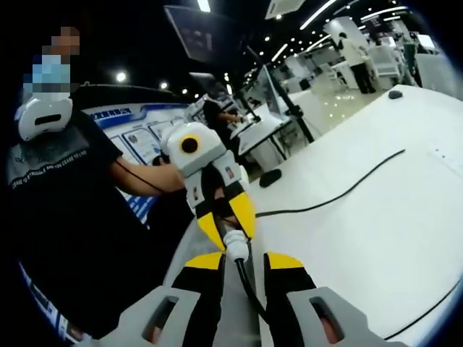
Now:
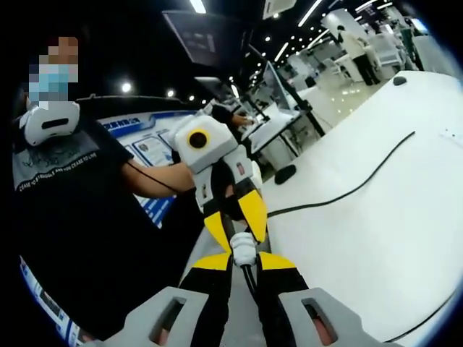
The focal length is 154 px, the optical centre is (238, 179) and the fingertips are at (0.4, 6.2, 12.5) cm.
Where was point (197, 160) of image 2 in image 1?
[188, 164]
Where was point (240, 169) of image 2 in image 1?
[229, 173]
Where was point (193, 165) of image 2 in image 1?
[184, 169]
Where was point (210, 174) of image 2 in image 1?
[200, 178]
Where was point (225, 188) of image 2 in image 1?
[214, 190]
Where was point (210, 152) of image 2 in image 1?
[200, 156]
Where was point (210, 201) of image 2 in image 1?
[201, 203]
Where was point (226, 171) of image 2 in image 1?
[216, 175]
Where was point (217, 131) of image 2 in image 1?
[207, 137]
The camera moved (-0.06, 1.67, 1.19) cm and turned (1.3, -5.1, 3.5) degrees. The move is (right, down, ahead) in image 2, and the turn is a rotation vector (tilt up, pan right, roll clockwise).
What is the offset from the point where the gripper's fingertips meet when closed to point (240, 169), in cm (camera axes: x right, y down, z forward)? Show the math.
In image 1: (229, 173)
Lens distortion: small
Corrected for the turn = (229, 173) rotated by (-1.3, 5.1, -3.5) degrees = (242, 177)
Parallax in y = 177 − 169 = 8 px, too small to triangulate
Depth by eye ≈ 18.6 cm
Right of the camera = (x − centre x) × depth ÷ focal length = (240 − 238) × 18.6 ÷ 154 = 0.2 cm
Down from the camera = (y − centre y) × depth ÷ focal length = (169 − 179) × 18.6 ÷ 154 = -1.2 cm
From the fingertips = (right, down, depth) − fingertips = (0.2, -1.2, 18.6) − (0.4, 6.2, 12.5) = (-0.2, -7.4, 6.1) cm
Would closing now pinch that exact spot? no
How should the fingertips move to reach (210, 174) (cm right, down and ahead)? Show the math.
In image 1: (200, 178)
Lens distortion: small
Corrected for the turn = (200, 178) rotated by (-1.3, 5.1, -3.5) degrees = (214, 183)
Parallax in y = 183 − 174 = 9 px, too small to triangulate
Depth by eye ≈ 19.9 cm
Right of the camera = (x − centre x) × depth ÷ focal length = (210 − 238) × 19.9 ÷ 154 = -3.6 cm
Down from the camera = (y − centre y) × depth ÷ focal length = (174 − 179) × 19.9 ÷ 154 = -0.6 cm
From the fingertips = (right, down, depth) − fingertips = (-3.6, -0.6, 19.9) − (0.4, 6.2, 12.5) = (-4.0, -6.8, 7.4) cm
Would closing now pinch that exact spot? no
